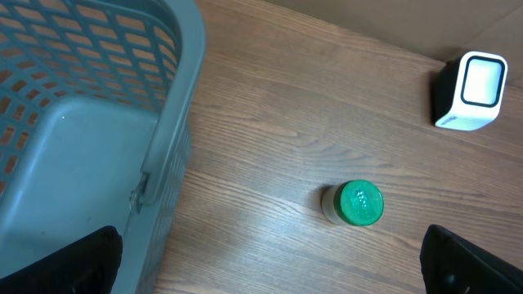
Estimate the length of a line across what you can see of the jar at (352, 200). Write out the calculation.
Actual span ~ 6.1 cm
Edge pixels: (352, 180), (352, 224)
Apparent span = 224 - 180 = 44 px
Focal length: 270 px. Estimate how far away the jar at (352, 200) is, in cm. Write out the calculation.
Distance = focal length * actual span / apparent span = 270 * 6.1 / 44 = 37.4 cm
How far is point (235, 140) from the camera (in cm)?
46.6
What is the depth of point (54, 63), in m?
0.330
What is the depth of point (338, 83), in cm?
51.6
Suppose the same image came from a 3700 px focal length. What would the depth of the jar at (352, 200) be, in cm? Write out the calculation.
Distance = focal length * actual span / apparent span = 3700 * 6.1 / 44 = 513.0 cm
